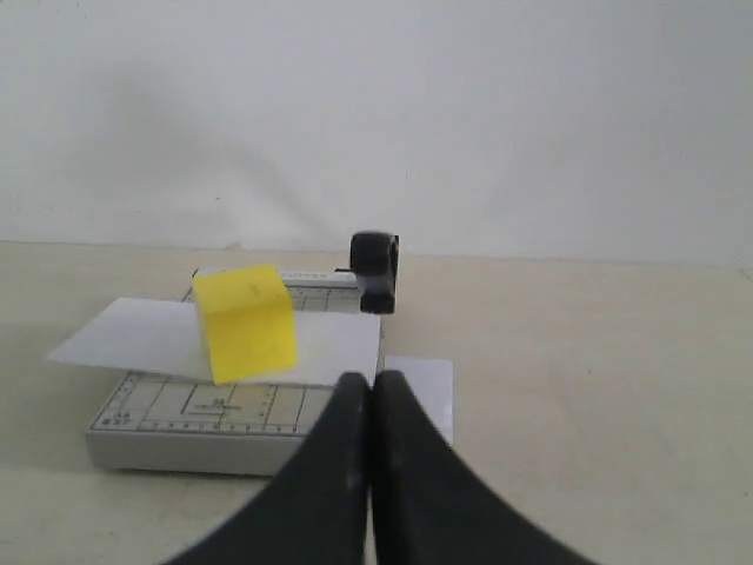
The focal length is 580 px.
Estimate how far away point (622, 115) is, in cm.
59.7
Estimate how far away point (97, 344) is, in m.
0.468
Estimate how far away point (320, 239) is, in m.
0.702
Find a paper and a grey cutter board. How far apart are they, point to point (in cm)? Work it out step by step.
Paper: pixel (244, 305), depth ≈ 40.0 cm
Grey cutter board: pixel (160, 423), depth ≈ 38.4 cm
Difference across the image ≈ 9.1 cm
Depth difference = 40.0 - 38.4 = 1.6 cm
Straight-line distance = √(difference across the image² + depth difference²) = √(9.1² + 1.6²) = 9.2 cm
